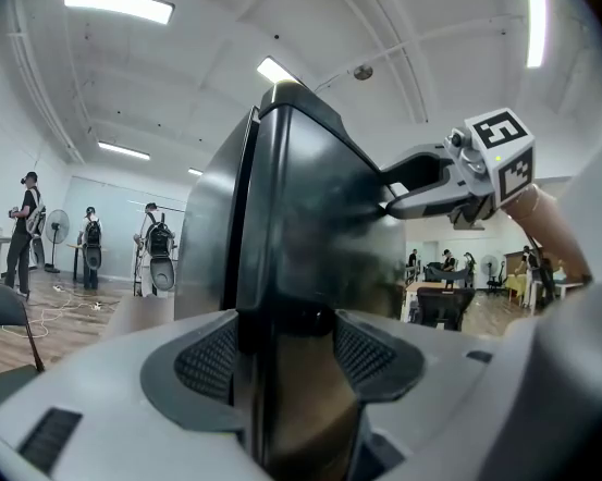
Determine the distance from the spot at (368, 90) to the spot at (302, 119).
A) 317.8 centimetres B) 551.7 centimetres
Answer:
A
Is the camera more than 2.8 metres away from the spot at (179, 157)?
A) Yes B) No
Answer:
A
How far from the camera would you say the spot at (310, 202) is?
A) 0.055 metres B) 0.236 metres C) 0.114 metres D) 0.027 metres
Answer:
C
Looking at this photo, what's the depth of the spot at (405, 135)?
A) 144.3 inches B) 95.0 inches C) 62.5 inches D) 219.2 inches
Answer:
B
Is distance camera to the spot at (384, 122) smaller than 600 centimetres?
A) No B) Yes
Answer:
B
